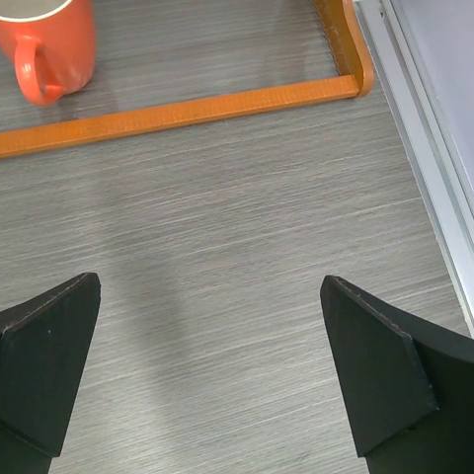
<question>Is the orange mug left or right of the gripper, and by how much?</question>
<answer>left: 4.4 inches</answer>
<question>The orange mug is how far from the camera?</question>
<answer>roughly 10.2 inches</answer>
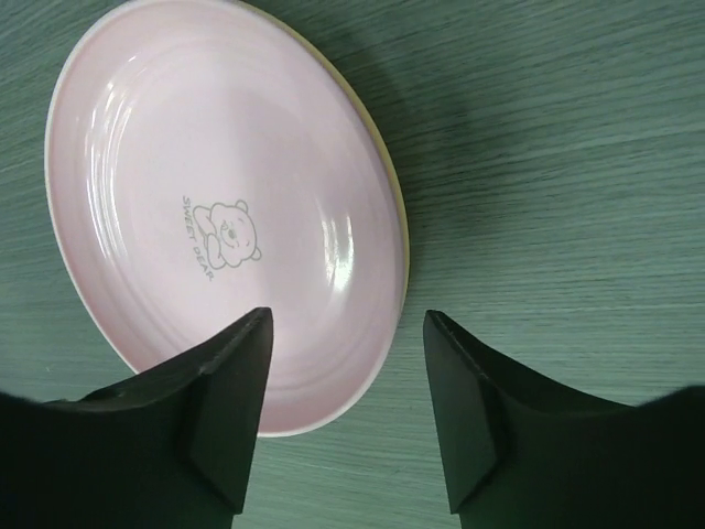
<question>Is the pink plate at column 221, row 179 left or right of the gripper, and by how much?</question>
<answer>left: 2.3 inches</answer>
<question>The pink plate is how far from the camera?</question>
<answer>roughly 7.9 inches</answer>
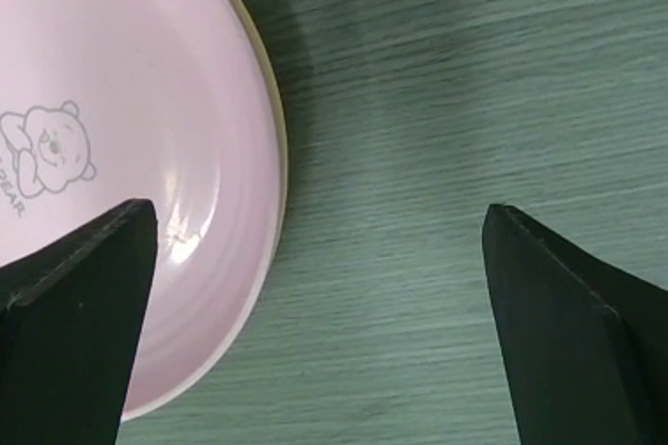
<question>Is the pink plate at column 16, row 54 left or right of the gripper, and by how much?</question>
<answer>left: 4.4 inches</answer>
<question>The pink plate is how far from the camera?</question>
<answer>roughly 9.9 inches</answer>
